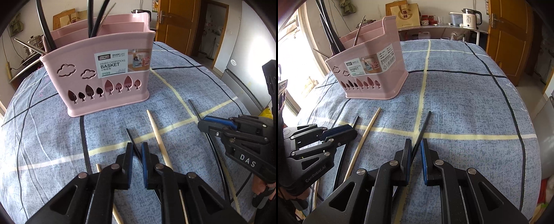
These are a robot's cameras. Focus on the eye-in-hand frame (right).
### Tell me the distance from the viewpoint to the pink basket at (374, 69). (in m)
About 0.141 m from the camera.

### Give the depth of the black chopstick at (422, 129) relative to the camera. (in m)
That's 0.138 m.

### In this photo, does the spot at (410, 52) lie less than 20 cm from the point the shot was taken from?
nope

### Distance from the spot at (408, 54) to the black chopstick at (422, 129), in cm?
Somewhere around 28.3 cm.

